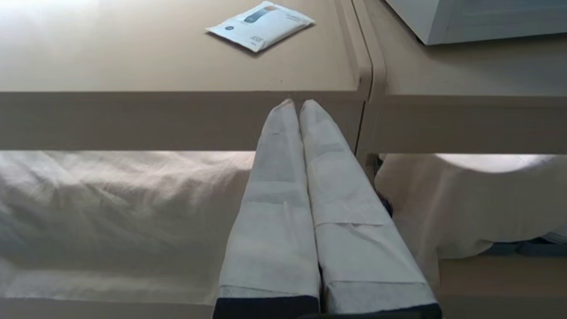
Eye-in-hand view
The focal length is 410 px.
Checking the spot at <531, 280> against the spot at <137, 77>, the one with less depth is the spot at <137, 77>.
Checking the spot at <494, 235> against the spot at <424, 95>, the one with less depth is the spot at <424, 95>.
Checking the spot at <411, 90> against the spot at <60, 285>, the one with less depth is the spot at <411, 90>.
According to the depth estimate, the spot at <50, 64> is 49.3 centimeters from the camera.
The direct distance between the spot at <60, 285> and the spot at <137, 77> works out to 56.1 centimeters.
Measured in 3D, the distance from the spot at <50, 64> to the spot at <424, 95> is 44.8 centimeters.
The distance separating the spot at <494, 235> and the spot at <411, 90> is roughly 49.0 centimeters.
